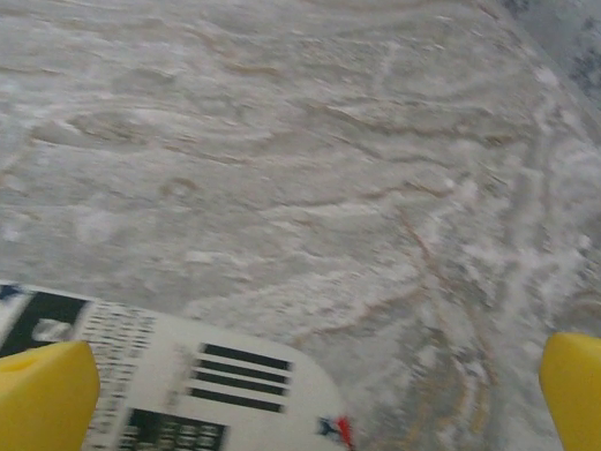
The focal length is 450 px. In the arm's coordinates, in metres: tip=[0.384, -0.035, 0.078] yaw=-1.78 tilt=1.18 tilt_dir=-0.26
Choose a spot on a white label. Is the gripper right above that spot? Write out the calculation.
White label: pixel (192, 390)
Going straight down, the gripper lands at: (310, 396)
Gap right in the picture ≈ -0.029 m
Gap up in the picture ≈ 0.000 m
Picture right, in the arm's axes = (cos(yaw), sin(yaw)) = (cos(-1.78), sin(-1.78)) = (-0.208, -0.978)
Picture up, in the arm's axes = (-sin(yaw), cos(yaw)) = (0.978, -0.208)
Move = gap right · picture right + gap up · picture up = -0.029 · (-0.208, -0.978) + 0.000 · (0.978, -0.208) = (0.006, 0.028) m
New position = tip + move = (0.384, -0.035) + (0.006, 0.028) = (0.390, -0.007) m
Length of the move = √(0.006² + 0.028²) = 0.029 m
Lined up (within 0.02 m)? 0.029 ≥ 0.02, so no
